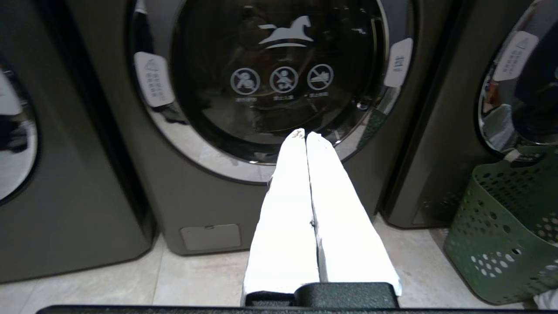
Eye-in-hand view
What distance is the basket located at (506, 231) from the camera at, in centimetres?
Approximately 64.9 cm.
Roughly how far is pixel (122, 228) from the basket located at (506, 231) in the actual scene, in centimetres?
Approximately 94.2 cm.
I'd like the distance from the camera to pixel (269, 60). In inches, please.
Approximately 20.9 in.
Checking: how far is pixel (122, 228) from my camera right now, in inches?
Approximately 29.9 in.
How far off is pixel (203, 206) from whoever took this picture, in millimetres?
Approximately 724 mm.
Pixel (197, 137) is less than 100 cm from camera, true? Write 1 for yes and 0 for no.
1
